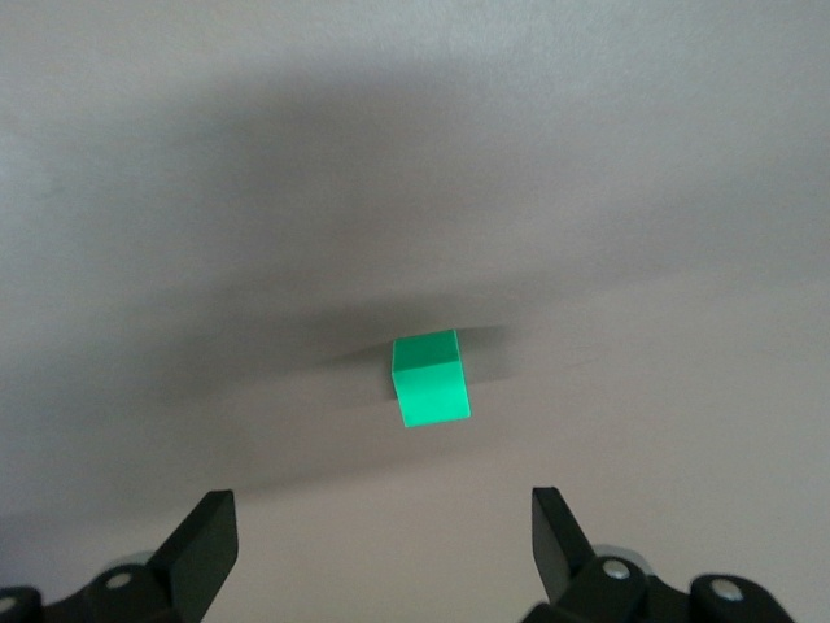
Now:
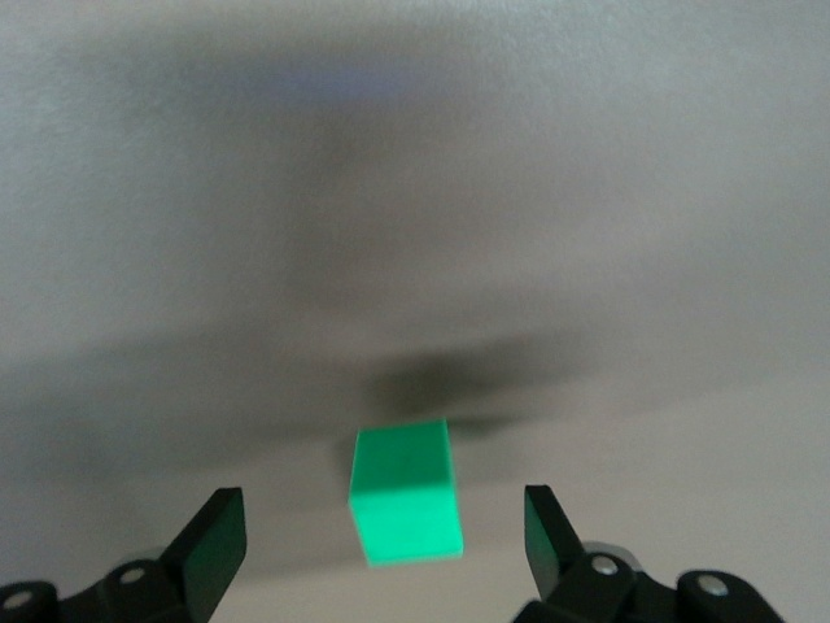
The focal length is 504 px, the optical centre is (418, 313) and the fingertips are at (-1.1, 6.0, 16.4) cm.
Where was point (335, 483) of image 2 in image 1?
[375, 381]
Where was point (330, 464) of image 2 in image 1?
[372, 365]
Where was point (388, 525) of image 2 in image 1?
[418, 394]
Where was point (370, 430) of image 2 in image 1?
[400, 338]
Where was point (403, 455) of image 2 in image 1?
[427, 349]
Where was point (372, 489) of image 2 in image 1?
[407, 368]
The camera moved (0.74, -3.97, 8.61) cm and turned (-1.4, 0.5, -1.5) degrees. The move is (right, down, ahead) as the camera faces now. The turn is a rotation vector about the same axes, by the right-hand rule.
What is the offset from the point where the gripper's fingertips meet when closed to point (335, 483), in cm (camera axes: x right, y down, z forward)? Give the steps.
In image 1: (375, 381)
Lens distortion: small
Corrected for the turn = (375, 381) rotated by (1.4, -0.5, 1.5) degrees = (369, 367)
Disparity in y = 367 - 483 = -116 px
Pixels from centre = 367 - 313 = 54 px
Depth = (focal length * move down - pixels from centre * move ahead) / disparity = (504 * (-3.97) - 54 * 8.61) / (-116) = (-2000.88 - 464.94) / (-116) = -2465.82 / (-116) = 21.3 cm
Right of the camera = (x - centre x) * depth / focal length = (335 - 418) * 21.3 / 504 = -3.5 cm
Down from the camera = (y - centre y) * depth / focal length = (483 - 313) * 21.3 / 504 = 7.2 cm
From the fingertips = (right, down, depth) - fingertips = (-3.5, 7.2, 21.3) - (-1.1, 6.0, 16.4) = (-2.4, 1.2, 4.9) cm
Between the fingers? no
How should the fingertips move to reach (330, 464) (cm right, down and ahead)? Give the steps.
In image 1: (372, 365)
Lens distortion: small
Corrected for the turn = (372, 365) rotated by (1.4, -0.5, 1.5) degrees = (366, 351)
Disparity in y = 351 - 464 = -113 px
Pixels from centre = 351 - 313 = 38 px
Depth = (focal length * move down - pixels from centre * move ahead) / disparity = (504 * (-3.97) - 38 * 8.61) / (-113) = (-2000.88 - 327.18) / (-113) = -2328.06 / (-113) = 20.6 cm
Right of the camera = (x - centre x) * depth / focal length = (330 - 418) * 20.6 / 504 = -3.6 cm
Down from the camera = (y - centre y) * depth / focal length = (464 - 313) * 20.6 / 504 = 6.2 cm
From the fingertips = (right, down, depth) - fingertips = (-3.6, 6.2, 20.6) - (-1.1, 6.0, 16.4) = (-2.5, 0.2, 4.2) cm
Between the fingers? no
